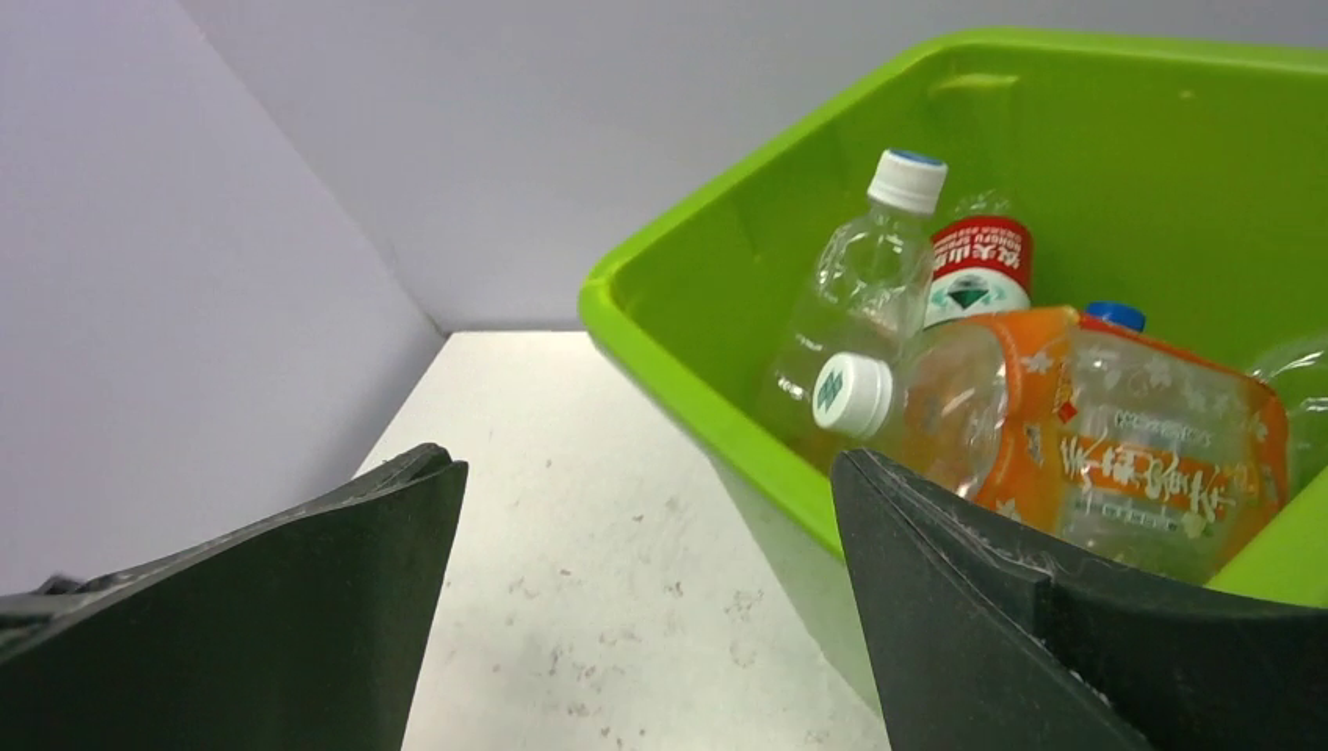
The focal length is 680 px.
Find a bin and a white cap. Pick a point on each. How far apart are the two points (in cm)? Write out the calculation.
Bin: at (1150, 140), depth ≈ 34.4 cm
White cap: at (910, 172), depth ≈ 29.9 cm
Offset in the image plane ≈ 14.4 cm
Depth offset = 34.4 - 29.9 = 4.5 cm
Distance = √(offset in the image plane² + depth offset²) = √(14.4² + 4.5²) = 15.1 cm
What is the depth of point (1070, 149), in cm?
38.0
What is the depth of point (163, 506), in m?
0.751
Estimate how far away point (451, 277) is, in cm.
99.3
